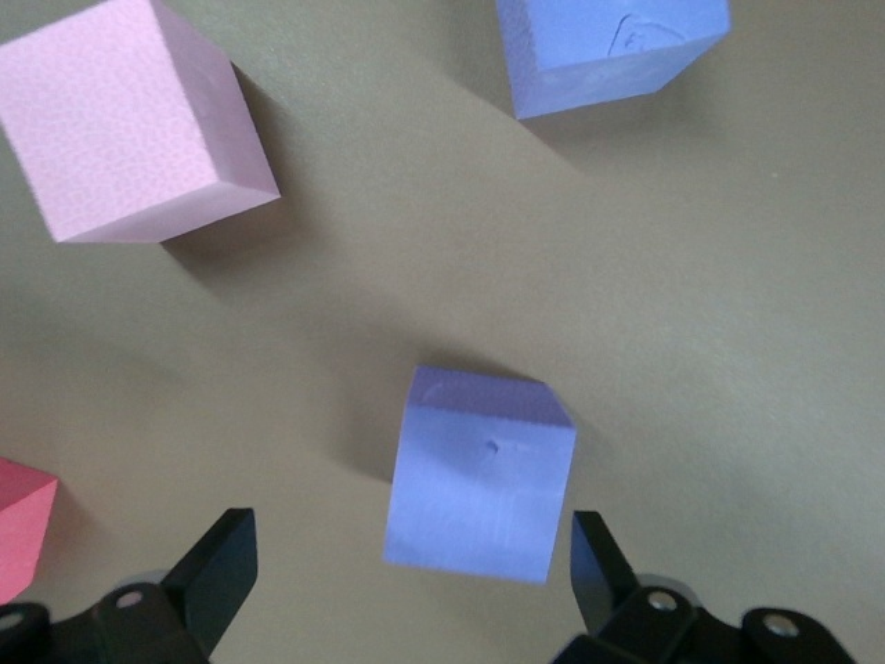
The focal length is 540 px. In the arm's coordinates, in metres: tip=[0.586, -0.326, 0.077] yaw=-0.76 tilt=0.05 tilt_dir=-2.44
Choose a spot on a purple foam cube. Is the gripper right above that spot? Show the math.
Purple foam cube: pixel (487, 443)
Spot straight below the gripper: (417, 507)
Error right in the picture: about 0.025 m
Error up in the picture: about 0.023 m
Picture right, in the arm's axes = (cos(yaw), sin(yaw)) = (cos(-0.76), sin(-0.76)) = (0.725, -0.689)
Picture up, in the arm's axes = (-sin(yaw), cos(yaw)) = (0.689, 0.725)
Move = error right * picture right + error up * picture up = 0.025 * (0.725, -0.689) + 0.023 * (0.689, 0.725) = (0.034, -0.001) m
New position = tip + move = (0.586, -0.326) + (0.034, -0.001) = (0.620, -0.327) m
Length of the move = sqrt(0.034^2 + (-0.001)^2) = 0.034 m
Lined up (within 0.02 m)? 0.034 >= 0.02, so no
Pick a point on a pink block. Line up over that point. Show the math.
Pink block: pixel (25, 487)
Spot straight below the gripper: (417, 507)
Error right in the picture: about -0.181 m
Error up in the picture: about -0.012 m (measured parallel to the ground, though from here the point appears above the landing spot)
Picture right, in the arm's axes = (cos(yaw), sin(yaw)) = (cos(-0.76), sin(-0.76)) = (0.725, -0.689)
Picture up, in the arm's axes = (-sin(yaw), cos(yaw)) = (0.689, 0.725)
Move = error right * picture right + error up * picture up = -0.181 * (0.725, -0.689) + (-0.012) * (0.689, 0.725) = (-0.139, 0.116) m
New position = tip + move = (0.586, -0.326) + (-0.139, 0.116) = (0.447, -0.210) m
Length of the move = sqrt((-0.139)^2 + 0.116^2) = 0.181 m
Already lined up (within 0.02 m)? 0.181 >= 0.02, so no
